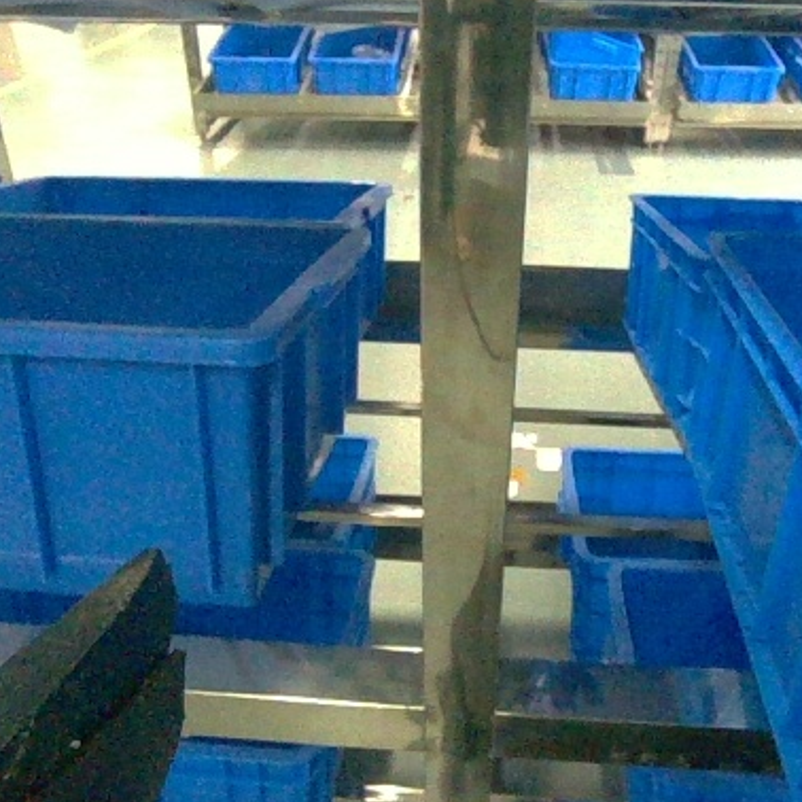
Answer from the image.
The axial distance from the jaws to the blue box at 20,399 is 0.299 m.
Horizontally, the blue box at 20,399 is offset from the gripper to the left.
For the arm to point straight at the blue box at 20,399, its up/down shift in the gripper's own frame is 0.168 m down.
